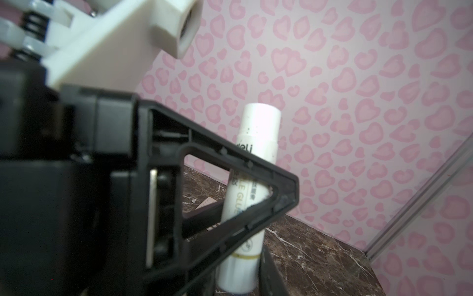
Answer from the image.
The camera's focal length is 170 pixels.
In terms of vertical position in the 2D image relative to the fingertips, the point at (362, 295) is further down.
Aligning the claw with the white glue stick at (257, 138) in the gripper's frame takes 1.3 cm to the right and 5.2 cm up.
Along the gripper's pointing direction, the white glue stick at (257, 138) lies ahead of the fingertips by 1.9 cm.
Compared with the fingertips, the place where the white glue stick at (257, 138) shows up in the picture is higher.
